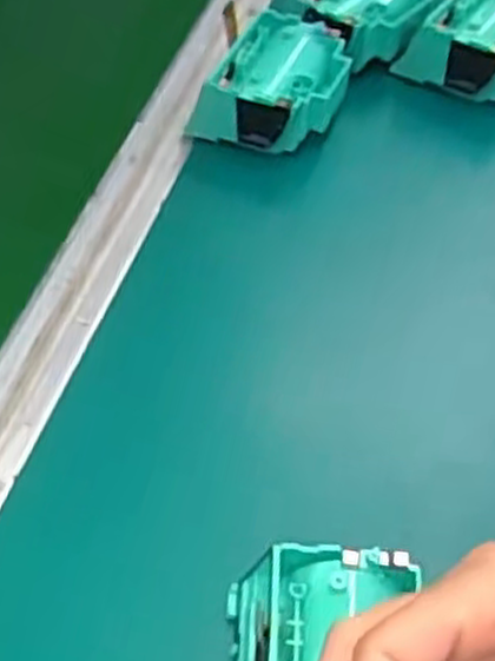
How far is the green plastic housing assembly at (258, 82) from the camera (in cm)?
51.5
